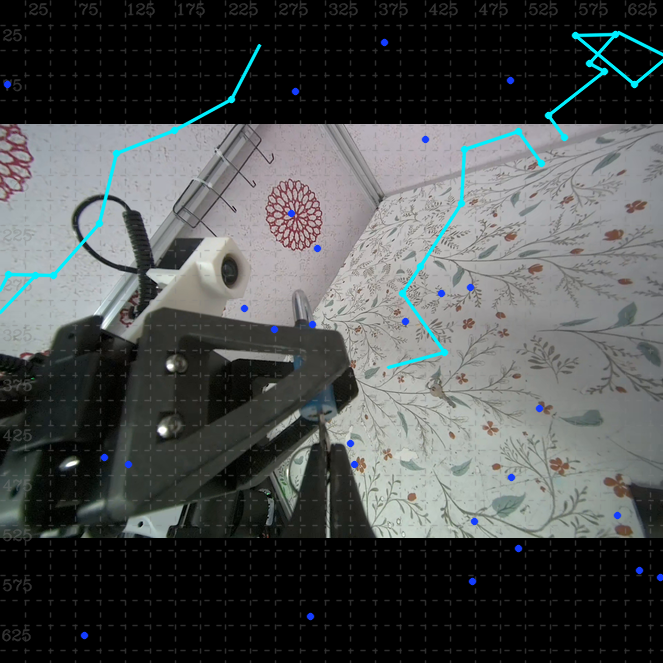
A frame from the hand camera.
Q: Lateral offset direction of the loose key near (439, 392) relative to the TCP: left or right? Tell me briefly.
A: Should be right.
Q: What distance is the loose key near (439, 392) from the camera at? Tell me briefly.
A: 12.5 inches from the camera.
